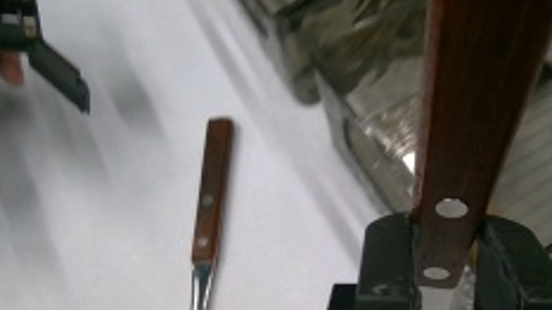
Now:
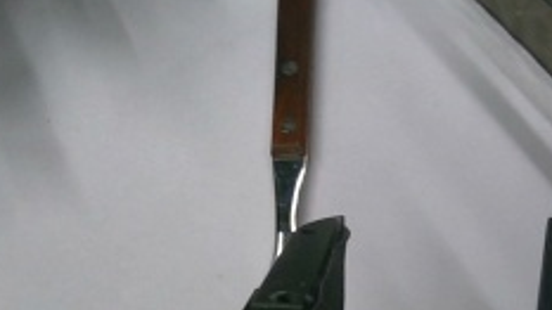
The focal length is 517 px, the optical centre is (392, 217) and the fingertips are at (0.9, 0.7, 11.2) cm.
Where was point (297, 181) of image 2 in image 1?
[208, 281]
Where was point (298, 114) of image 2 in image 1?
[210, 233]
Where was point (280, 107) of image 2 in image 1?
[200, 227]
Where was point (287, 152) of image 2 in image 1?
[203, 259]
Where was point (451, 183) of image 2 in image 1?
[306, 284]
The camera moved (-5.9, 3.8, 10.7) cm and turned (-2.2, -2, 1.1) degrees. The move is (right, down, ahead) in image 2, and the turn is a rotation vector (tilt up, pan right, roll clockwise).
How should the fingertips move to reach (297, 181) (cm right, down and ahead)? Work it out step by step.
Match in image 1: (208, 281)
Lens distortion: small
Corrected for the turn = (208, 281) rotated by (2.2, 2, -1.1) degrees = (230, 264)
Shift in y = 264 - 181 = 83 px
Pixels from centre = 264 - 217 = 47 px
Depth = (focal length * move down - pixels from centre * move ahead) / shift = (517 * 3.8 - 47 * 10.7) / 83 = (1964.6 - 502.9) / 83 = 1461.7 / 83 = 17.6 cm
Right of the camera = (x - centre x) * depth / focal length = (297 - 392) * 17.6 / 517 = -3.2 cm
Down from the camera = (y - centre y) * depth / focal length = (181 - 217) * 17.6 / 517 = -1.2 cm
Offset = (right, down, depth) - fingertips = (-3.2, -1.2, 17.6) - (0.9, 0.7, 11.2) = (-4.1, -1.9, 6.4) cm
Between the fingers? no
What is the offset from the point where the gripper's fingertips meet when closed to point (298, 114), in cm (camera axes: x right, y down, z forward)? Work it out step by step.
Match in image 1: (210, 233)
Lens distortion: small
Corrected for the turn = (210, 233) rotated by (2.2, 2, -1.1) degrees = (230, 216)
Shift in y = 216 - 114 = 102 px
Pixels from centre = 216 - 217 = -1 px
Depth = (focal length * move down - pixels from centre * move ahead) / shift = (517 * 3.8 - (-1) * 10.7) / 102 = (1964.6 - (-10.7)) / 102 = 1975.3 / 102 = 19.4 cm
Right of the camera = (x - centre x) * depth / focal length = (298 - 392) * 19.4 / 517 = -3.5 cm
Down from the camera = (y - centre y) * depth / focal length = (114 - 217) * 19.4 / 517 = -3.9 cm
Offset = (right, down, depth) - fingertips = (-3.5, -3.9, 19.4) - (0.9, 0.7, 11.2) = (-4.4, -4.6, 8.2) cm
Between the fingers? no
